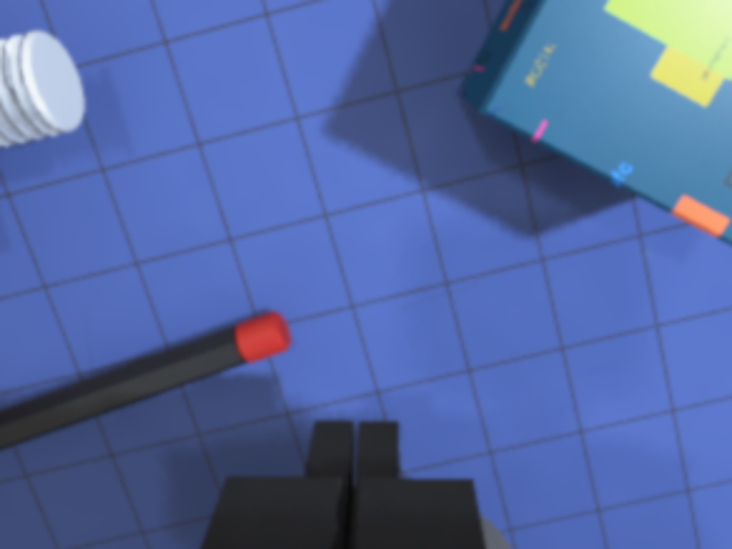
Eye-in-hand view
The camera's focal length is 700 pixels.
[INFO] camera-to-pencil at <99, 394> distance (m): 0.171
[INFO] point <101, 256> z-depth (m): 0.170
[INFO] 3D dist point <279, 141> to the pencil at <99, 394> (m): 0.074
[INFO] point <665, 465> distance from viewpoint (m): 0.181
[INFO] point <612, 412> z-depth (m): 0.177
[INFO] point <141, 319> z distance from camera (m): 0.175
